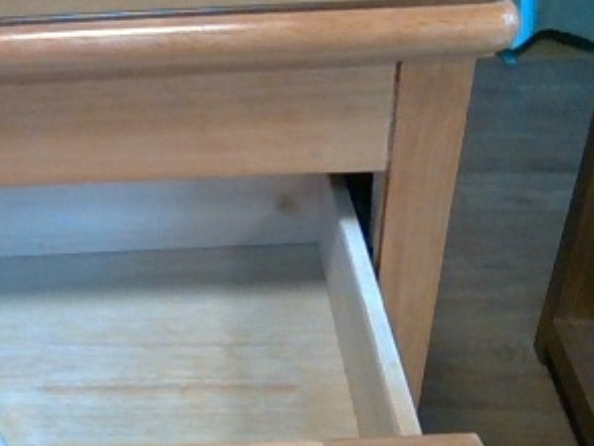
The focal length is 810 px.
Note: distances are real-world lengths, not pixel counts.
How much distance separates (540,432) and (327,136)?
52.1 centimetres

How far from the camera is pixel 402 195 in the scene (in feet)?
1.452

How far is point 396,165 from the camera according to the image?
43.2 cm

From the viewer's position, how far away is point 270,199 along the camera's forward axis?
1.746 ft

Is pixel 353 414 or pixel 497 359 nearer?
pixel 353 414

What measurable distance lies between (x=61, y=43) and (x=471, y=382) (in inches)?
25.17

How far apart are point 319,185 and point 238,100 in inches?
5.46

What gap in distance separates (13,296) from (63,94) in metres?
0.173

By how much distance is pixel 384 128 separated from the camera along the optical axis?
42.0cm

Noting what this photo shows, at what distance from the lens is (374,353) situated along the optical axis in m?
0.376

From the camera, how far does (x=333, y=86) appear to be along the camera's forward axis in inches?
15.89

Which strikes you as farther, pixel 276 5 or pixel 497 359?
pixel 497 359

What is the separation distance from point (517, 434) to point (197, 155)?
0.538 m

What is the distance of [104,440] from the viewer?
0.411 metres

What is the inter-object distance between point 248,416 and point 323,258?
13.5 centimetres

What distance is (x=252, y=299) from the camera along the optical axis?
0.507 metres

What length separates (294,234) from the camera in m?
0.550

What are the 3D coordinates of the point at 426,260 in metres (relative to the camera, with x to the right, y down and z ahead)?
(0.072, 0.022, 0.470)

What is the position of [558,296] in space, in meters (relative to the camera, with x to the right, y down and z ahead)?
(0.265, 0.077, 0.859)

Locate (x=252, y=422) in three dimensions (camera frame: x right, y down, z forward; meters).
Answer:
(-0.024, 0.107, 0.426)

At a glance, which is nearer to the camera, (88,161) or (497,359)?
(88,161)
